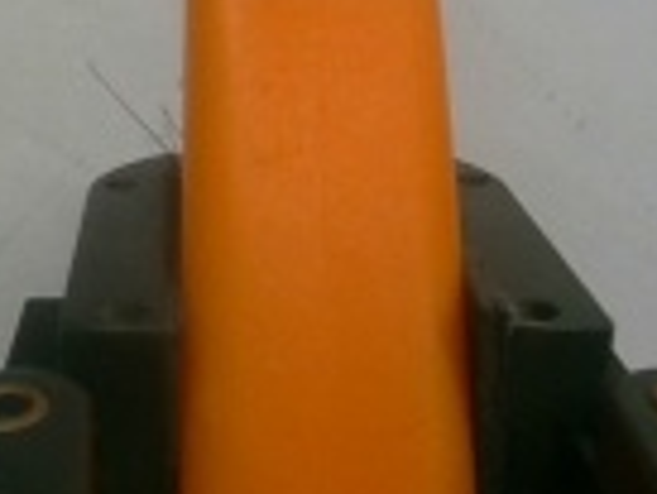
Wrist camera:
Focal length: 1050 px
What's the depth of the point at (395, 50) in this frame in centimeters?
9.0
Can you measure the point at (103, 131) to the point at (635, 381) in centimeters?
16.4
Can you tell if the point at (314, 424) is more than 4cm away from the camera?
yes
